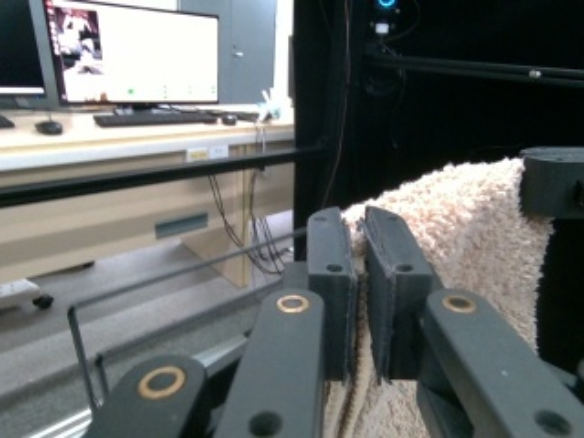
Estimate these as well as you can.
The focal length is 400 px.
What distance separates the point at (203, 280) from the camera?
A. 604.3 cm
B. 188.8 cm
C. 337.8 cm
B. 188.8 cm
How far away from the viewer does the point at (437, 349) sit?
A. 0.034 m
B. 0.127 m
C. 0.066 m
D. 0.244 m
C. 0.066 m
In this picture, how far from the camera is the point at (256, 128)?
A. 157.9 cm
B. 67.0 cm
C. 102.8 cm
A. 157.9 cm
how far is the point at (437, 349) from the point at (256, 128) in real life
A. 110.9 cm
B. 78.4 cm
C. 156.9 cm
C. 156.9 cm
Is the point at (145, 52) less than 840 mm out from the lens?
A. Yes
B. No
B. No
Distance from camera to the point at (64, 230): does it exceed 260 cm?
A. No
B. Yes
A. No
